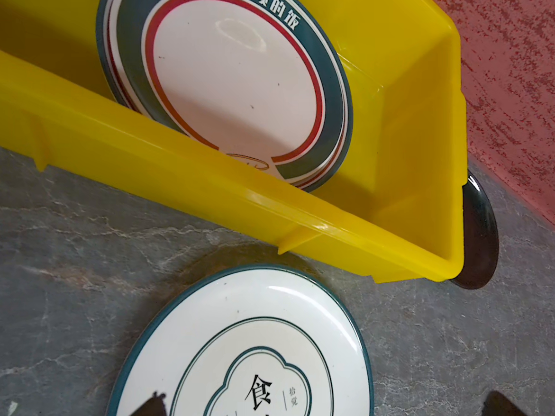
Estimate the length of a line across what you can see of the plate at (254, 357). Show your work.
Actual size ~ 17.8 cm
Opposite edges: (114, 390), (372, 390)
Size in the image = 372 - 114 = 258 px
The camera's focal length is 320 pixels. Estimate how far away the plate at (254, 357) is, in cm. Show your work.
Distance from the camera = focal length * actual size / size in the image = 320 * 17.8 / 258 = 22.1 cm
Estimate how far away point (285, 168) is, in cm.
25.3
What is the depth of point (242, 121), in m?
0.251
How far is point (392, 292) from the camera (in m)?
0.320
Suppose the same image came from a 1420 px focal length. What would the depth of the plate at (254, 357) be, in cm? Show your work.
Distance from the camera = focal length * actual size / size in the image = 1420 * 17.8 / 258 = 98.0 cm
